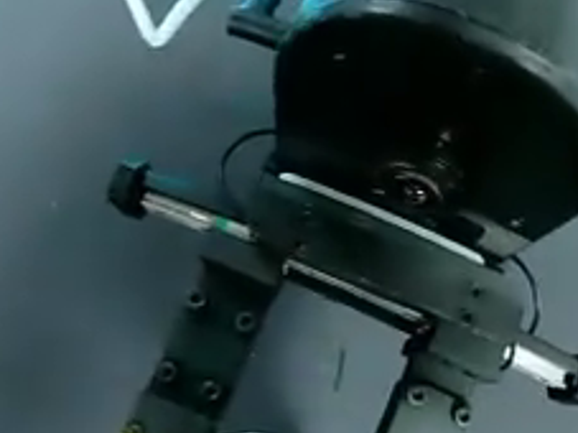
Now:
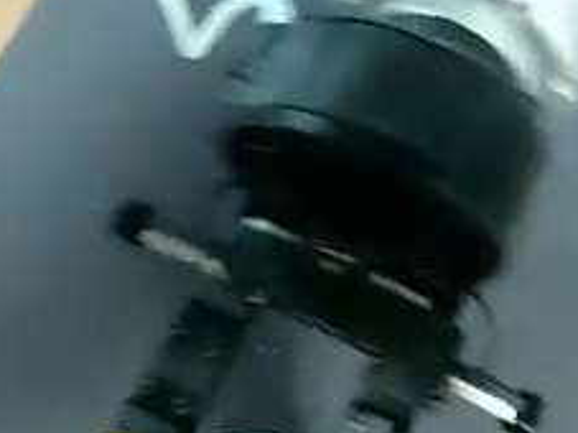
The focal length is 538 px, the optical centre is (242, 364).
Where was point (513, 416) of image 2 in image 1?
[565, 383]
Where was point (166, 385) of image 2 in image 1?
[188, 370]
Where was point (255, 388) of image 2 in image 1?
[239, 391]
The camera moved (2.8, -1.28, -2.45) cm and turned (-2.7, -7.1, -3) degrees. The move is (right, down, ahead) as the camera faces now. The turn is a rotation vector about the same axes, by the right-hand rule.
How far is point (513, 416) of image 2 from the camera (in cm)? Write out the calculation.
In image 1: (565, 383)
Lens distortion: too large to triangulate
Depth by eye: about 15.1 cm
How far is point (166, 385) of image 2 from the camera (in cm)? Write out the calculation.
In image 1: (188, 370)
Lens distortion: small
Corrected for the turn = (188, 370) rotated by (2.7, 7.1, 3) degrees = (255, 344)
Parallax in x = 255 - 166 = 89 px
Pixels from centre = 255 - 242 = 13 px
Depth = (focal length * move right - pixels from centre * move ahead) / parallax = (538 * 2.8 - 13 * (-2.45)) / 89 = (1506.4 - (-31.85)) / 89 = 1538.25 / 89 = 17.3 cm
